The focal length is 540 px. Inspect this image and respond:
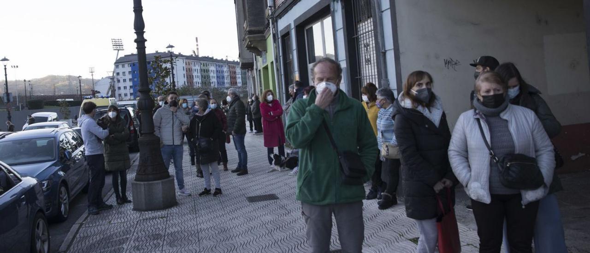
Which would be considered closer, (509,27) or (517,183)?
(517,183)

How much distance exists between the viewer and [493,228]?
375cm

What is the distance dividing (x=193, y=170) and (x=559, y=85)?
8.06 meters

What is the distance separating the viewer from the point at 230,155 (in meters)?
15.5

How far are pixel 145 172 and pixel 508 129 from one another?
6149mm

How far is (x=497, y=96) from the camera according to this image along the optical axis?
362 cm

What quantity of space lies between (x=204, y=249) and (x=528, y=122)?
3.79m

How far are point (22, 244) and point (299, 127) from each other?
134 inches

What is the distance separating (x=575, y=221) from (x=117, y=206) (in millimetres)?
6724

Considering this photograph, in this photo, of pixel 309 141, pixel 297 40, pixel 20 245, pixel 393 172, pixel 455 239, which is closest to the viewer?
pixel 309 141

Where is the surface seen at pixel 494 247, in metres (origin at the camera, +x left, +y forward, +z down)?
(-1.39, 3.79, 0.84)

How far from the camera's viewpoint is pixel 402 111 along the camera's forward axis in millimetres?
4113

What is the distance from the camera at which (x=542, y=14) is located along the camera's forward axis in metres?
8.36

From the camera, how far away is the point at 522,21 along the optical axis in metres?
8.27

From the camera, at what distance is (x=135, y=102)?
37.2 m

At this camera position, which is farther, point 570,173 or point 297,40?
point 297,40

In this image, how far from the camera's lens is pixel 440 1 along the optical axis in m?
7.93

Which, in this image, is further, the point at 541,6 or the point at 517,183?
the point at 541,6

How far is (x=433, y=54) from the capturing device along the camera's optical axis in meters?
7.87

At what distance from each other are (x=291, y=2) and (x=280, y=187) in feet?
19.8

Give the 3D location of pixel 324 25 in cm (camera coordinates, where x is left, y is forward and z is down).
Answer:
(-68, 1234, -230)

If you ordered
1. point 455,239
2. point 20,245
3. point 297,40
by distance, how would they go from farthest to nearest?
1. point 297,40
2. point 20,245
3. point 455,239

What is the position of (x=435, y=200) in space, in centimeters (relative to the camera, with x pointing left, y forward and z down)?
(-104, 403, 55)
